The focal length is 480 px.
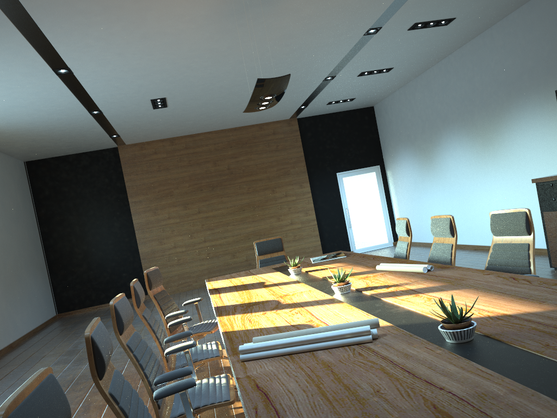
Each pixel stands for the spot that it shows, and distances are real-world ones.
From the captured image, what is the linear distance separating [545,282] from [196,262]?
980cm

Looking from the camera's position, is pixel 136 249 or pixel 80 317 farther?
pixel 136 249

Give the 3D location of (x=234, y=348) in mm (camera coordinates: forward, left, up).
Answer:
(2453, 226, -597)

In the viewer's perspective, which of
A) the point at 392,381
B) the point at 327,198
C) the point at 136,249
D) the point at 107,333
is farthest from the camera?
the point at 327,198

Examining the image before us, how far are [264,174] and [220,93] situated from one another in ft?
12.1

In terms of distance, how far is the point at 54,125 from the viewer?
8.55m

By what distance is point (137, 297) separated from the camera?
3707mm

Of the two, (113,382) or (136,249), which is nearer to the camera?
(113,382)

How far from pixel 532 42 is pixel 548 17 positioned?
0.41 meters

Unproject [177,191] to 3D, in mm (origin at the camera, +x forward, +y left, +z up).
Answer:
(11652, 2453, 953)

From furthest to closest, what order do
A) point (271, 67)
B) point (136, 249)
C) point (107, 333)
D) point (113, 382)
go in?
point (136, 249) → point (271, 67) → point (107, 333) → point (113, 382)

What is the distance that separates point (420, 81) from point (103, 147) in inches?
287

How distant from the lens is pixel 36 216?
11171mm

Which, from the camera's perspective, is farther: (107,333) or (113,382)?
(107,333)

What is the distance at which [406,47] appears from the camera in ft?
26.0

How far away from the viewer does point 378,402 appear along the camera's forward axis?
4.89ft

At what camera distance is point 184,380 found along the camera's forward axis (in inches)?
96.7

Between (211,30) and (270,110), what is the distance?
5077 millimetres

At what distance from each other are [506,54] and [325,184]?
5659 millimetres

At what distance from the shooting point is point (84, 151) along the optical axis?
1130 cm

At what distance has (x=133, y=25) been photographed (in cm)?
519

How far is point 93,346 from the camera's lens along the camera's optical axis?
6.22 ft

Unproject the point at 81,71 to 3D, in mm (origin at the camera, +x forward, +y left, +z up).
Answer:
(6238, 2546, 2066)
